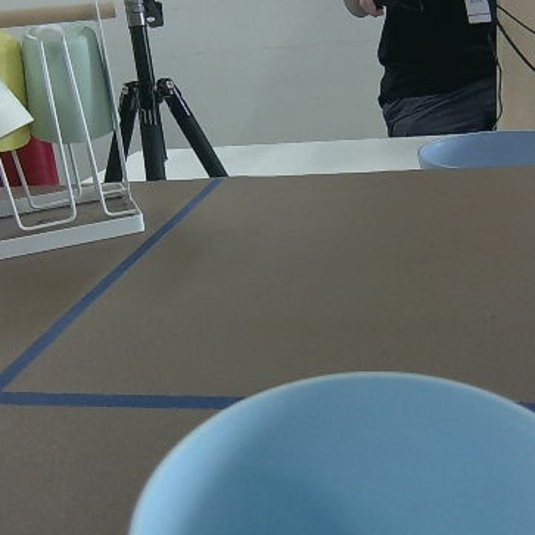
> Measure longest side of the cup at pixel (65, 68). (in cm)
It's 9.0 cm long.
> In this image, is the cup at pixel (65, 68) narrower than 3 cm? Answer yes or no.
no
